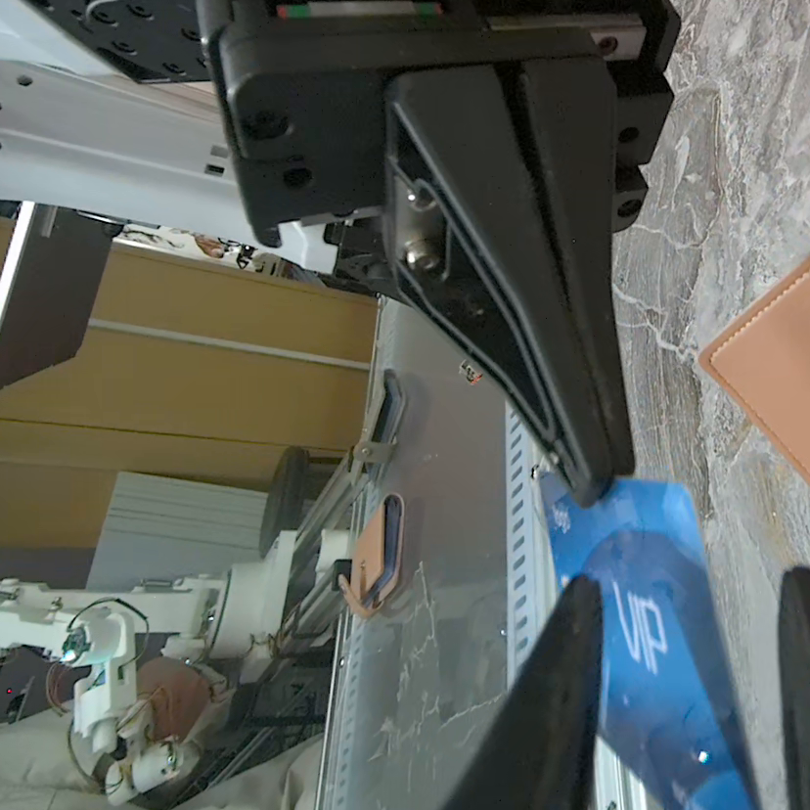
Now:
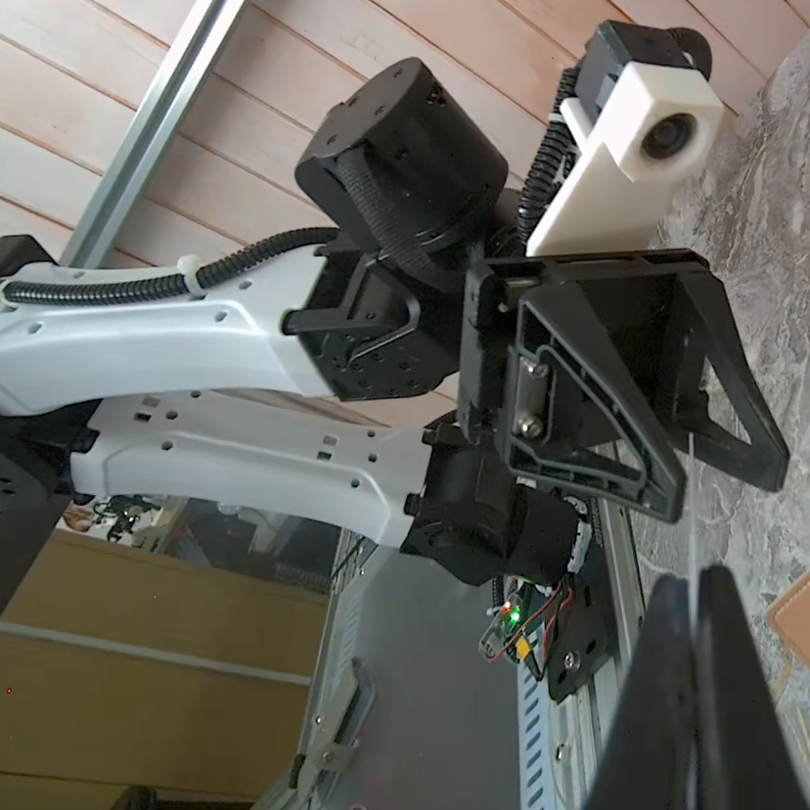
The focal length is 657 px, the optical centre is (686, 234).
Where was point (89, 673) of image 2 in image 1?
[236, 366]
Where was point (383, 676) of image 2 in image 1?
[416, 385]
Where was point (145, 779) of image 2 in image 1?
[300, 441]
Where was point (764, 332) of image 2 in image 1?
[757, 3]
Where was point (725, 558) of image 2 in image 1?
[692, 294]
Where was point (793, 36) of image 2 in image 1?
out of view
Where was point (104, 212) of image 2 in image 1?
out of view
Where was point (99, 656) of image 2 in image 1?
[240, 354]
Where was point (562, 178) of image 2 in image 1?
moved
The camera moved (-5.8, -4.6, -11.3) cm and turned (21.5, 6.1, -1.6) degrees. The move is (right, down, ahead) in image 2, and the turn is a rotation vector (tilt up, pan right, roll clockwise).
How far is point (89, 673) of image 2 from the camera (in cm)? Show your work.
Same point in image 1: (236, 366)
Lens distortion: small, but non-square pixels can throw off triangulation
Depth ≈ 189.9 cm
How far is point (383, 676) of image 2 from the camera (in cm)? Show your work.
Same point in image 1: (416, 385)
Lens distortion: small, but non-square pixels can throw off triangulation
Depth ≈ 68.9 cm
